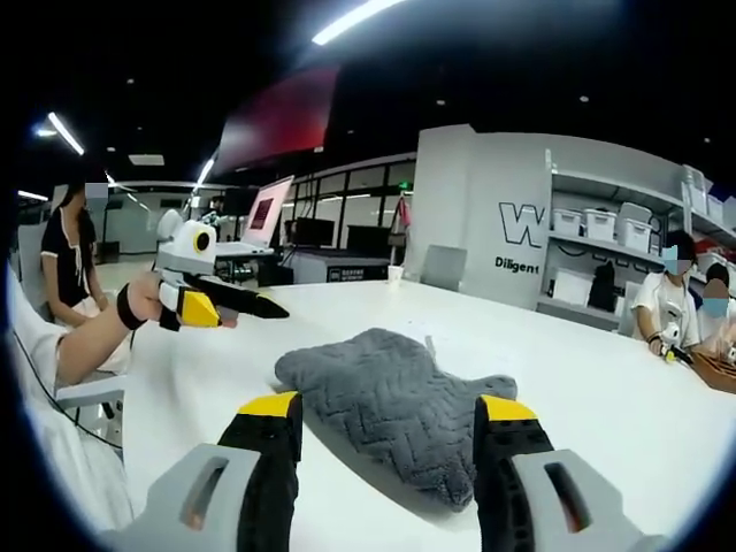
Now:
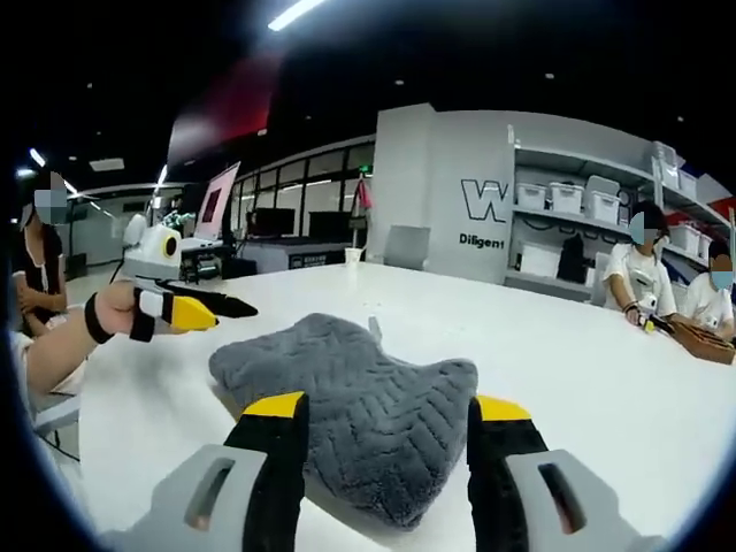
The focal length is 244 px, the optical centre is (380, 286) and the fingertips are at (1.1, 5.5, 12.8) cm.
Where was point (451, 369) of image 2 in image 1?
[495, 383]
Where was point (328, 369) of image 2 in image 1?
[397, 378]
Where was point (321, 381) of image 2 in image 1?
[392, 387]
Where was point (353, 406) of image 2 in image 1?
[421, 408]
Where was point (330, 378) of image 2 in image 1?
[399, 385]
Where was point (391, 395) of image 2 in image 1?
[448, 401]
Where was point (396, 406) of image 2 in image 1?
[453, 410]
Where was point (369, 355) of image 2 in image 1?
[428, 369]
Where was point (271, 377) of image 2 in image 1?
[346, 382]
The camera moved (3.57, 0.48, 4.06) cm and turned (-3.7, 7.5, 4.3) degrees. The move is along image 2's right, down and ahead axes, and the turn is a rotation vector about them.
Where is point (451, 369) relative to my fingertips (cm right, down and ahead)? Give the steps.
Same point in image 1: (495, 383)
Lens distortion: too large to triangulate
Depth by eye ≈ 20.8 cm
Right of the camera ≈ 6.5 cm
Down from the camera ≈ 7.5 cm
From the fingertips = (right, down, depth) - fingertips = (6.5, 7.5, 20.8) - (1.1, 5.5, 12.8) = (5.4, 2.0, 8.0) cm
Between the fingers? no
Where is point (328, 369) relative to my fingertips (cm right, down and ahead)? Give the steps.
Same point in image 1: (397, 378)
Lens distortion: too large to triangulate
Depth by eye ≈ 19.1 cm
Right of the camera ≈ -4.4 cm
Down from the camera ≈ 6.9 cm
From the fingertips = (right, down, depth) - fingertips = (-4.4, 6.9, 19.1) - (1.1, 5.5, 12.8) = (-5.5, 1.4, 6.3) cm
Between the fingers? no
